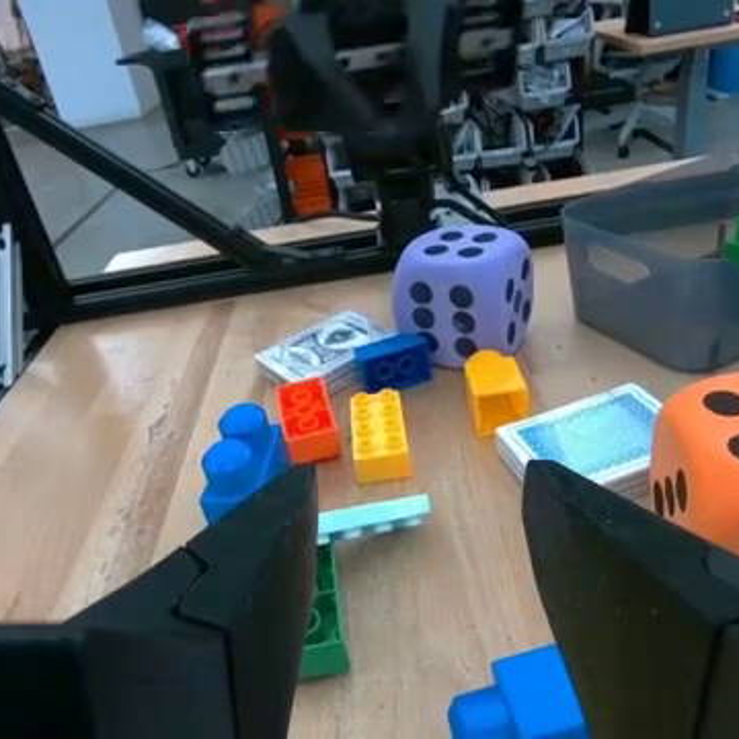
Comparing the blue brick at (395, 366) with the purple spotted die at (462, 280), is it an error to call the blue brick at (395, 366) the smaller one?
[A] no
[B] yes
[A] no
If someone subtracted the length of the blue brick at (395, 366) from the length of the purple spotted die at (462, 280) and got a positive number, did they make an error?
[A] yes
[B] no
[B] no
